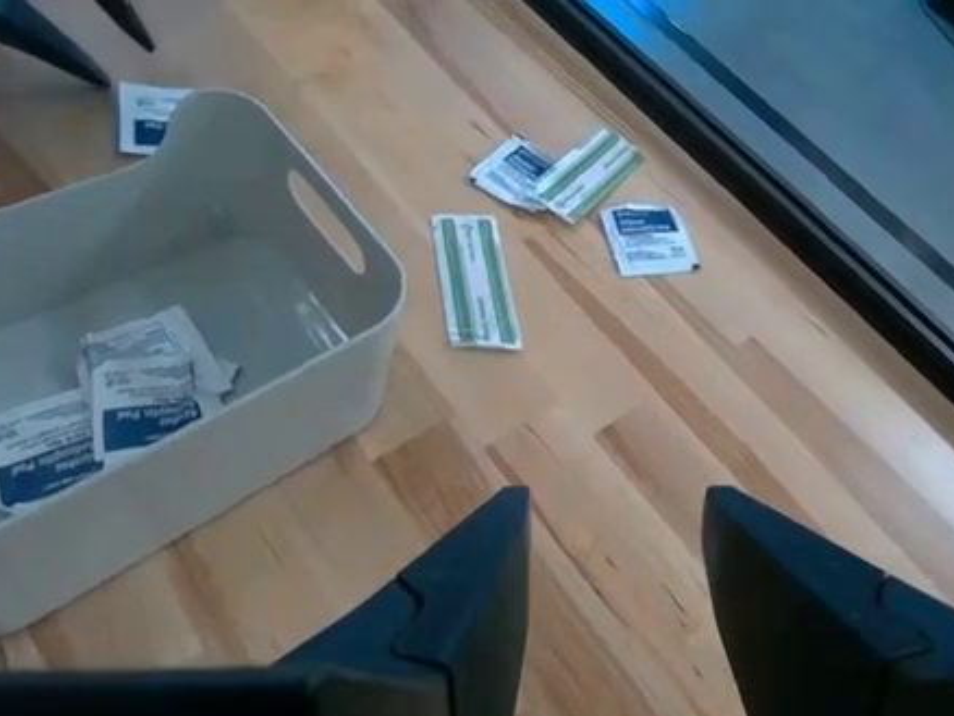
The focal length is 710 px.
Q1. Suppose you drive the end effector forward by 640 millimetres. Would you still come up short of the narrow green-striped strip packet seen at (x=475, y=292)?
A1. No

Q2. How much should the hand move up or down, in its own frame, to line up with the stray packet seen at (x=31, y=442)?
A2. For the arm to point straight at the stray packet seen at (x=31, y=442), its up/down shift in the gripper's own frame is 58 millimetres down.

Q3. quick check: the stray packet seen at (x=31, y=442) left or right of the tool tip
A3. Left, as far as I can tell.

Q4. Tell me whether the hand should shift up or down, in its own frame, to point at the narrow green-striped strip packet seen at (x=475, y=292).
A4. To aim directly at the narrow green-striped strip packet seen at (x=475, y=292), the end effector must shift, in its own frame, down.

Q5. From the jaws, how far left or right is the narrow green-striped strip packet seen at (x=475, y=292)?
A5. For the narrow green-striped strip packet seen at (x=475, y=292): 54 millimetres left.

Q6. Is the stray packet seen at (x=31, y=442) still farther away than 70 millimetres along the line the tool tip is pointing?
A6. Yes

